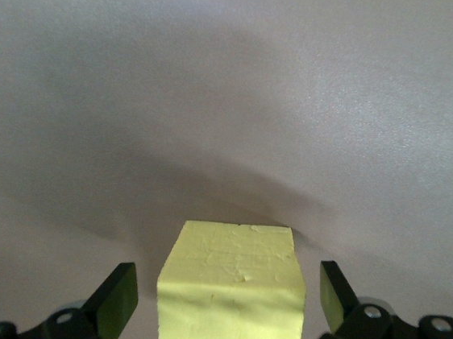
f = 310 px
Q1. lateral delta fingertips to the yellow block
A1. Right: 4 mm

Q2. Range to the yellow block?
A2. Approx. 123 mm

